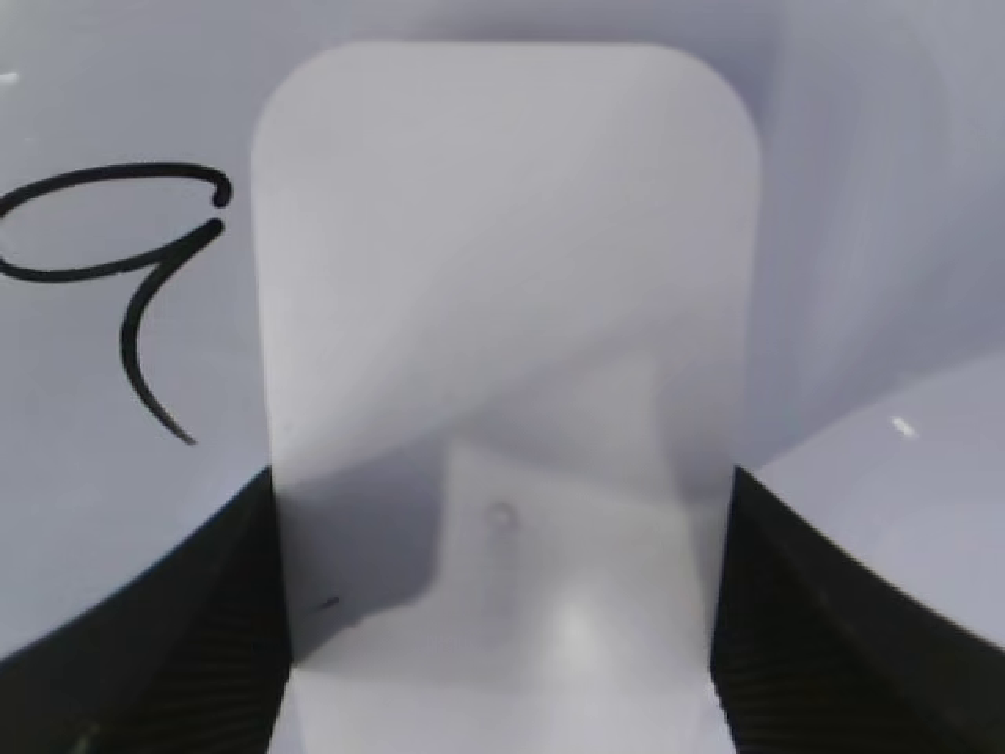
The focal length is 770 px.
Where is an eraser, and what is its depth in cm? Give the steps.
Location: (503, 314)
Opposite edges: (266, 398), (740, 398)
Apparent size = 740 - 266 = 474 px
Actual size ~ 5.8 cm
Distance from the camera = focal length * actual size / apparent size = 770 * 5.8 / 474 = 9.4 cm
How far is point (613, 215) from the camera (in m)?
0.089
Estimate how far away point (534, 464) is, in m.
0.096
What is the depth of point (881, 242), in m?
0.119
